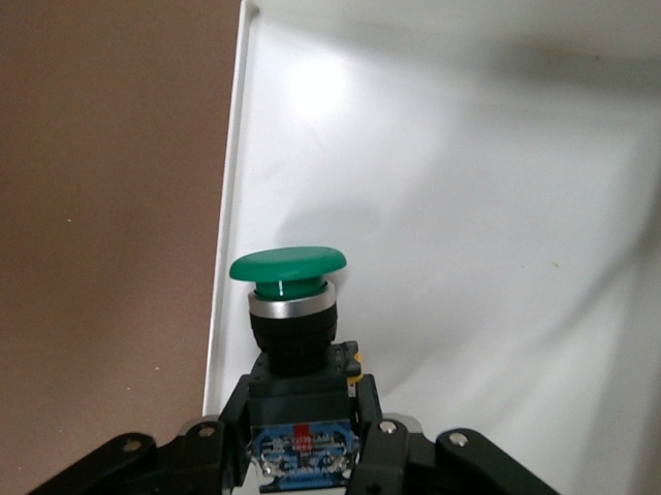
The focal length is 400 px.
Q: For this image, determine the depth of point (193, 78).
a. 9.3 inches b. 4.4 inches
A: a.
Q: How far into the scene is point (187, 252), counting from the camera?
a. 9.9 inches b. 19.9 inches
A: a.
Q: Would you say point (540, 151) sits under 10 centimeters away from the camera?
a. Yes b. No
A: b.
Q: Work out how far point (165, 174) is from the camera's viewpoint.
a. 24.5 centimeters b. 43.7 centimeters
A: a.
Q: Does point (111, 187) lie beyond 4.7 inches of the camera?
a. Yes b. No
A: a.
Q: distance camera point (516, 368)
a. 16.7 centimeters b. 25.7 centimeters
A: a.
